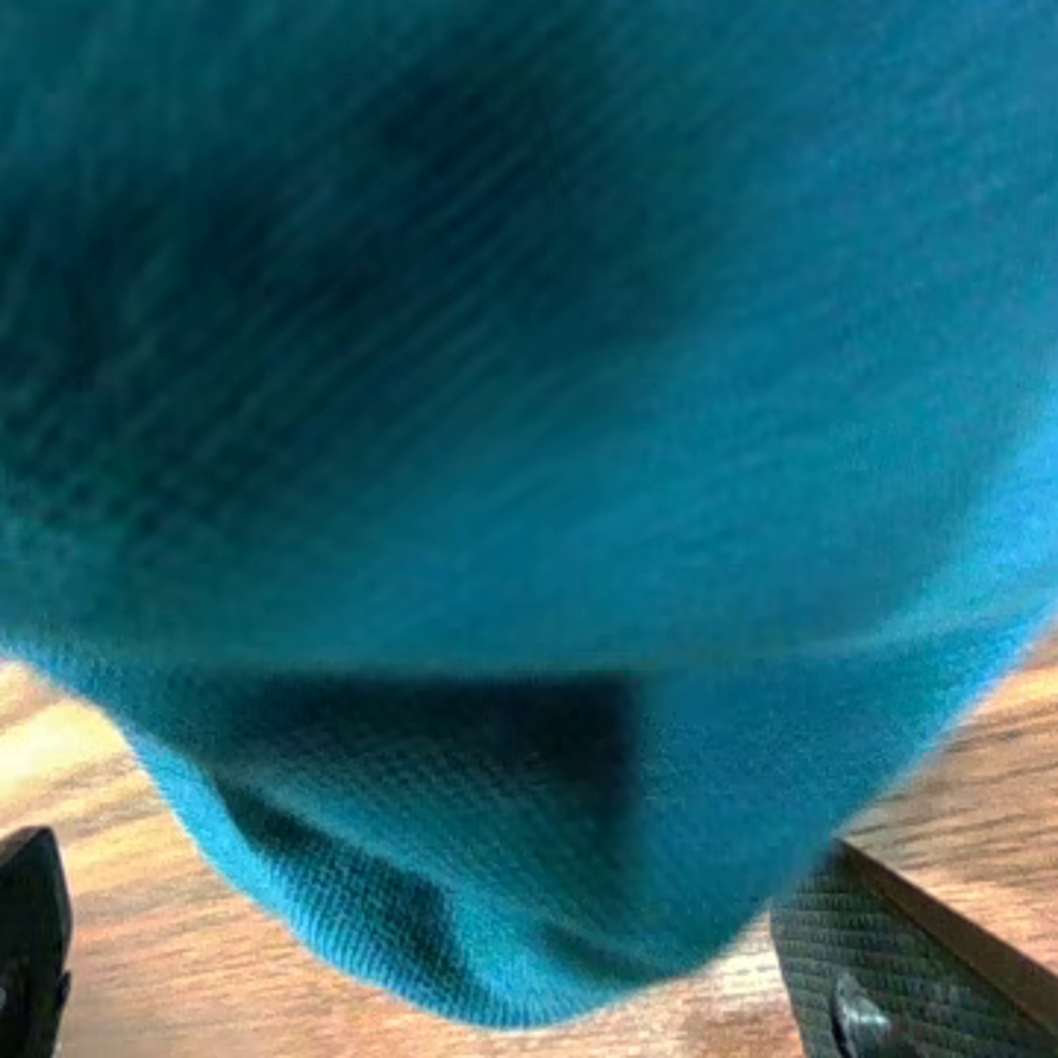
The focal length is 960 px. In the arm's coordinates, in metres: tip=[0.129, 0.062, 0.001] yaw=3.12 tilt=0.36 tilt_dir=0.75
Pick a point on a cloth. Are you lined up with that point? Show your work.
Cloth: at (377, 386)
Where the gripper would land: (481, 747)
Offset right in the picture ~ -0.005 m
Offset up in the picture ~ 0.053 m
Picture right, in the arm's axes = (cos(yaw), sin(yaw)) = (cos(3.12), sin(3.12)) = (-1.000, 0.022)
Picture up, in the arm's axes = (-sin(yaw), cos(yaw)) = (-0.022, -1.000)
Move = offset right * picture right + offset up * picture up = -0.005 * (-1.000, 0.022) + 0.053 * (-0.022, -1.000) = (0.004, -0.053) m
Goal = tip + move = (0.129, 0.062) + (0.004, -0.053) = (0.133, 0.009) m
Distance to move = sqrt(0.004**2 + (-0.053)**2) = 0.053 m
Lined up (within 0.02 m)? 0.053 >= 0.02, so no
